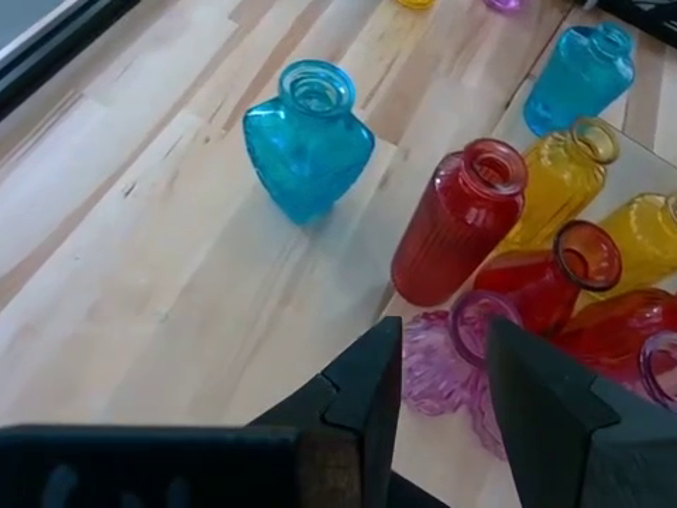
In order to be centred horizontally, the red vase seen at (467, 213) would have to be shifted to the left.
Relative to the ribbed yellow vase seen at (657, 226), the red vase seen at (467, 213) is on the left in the image.
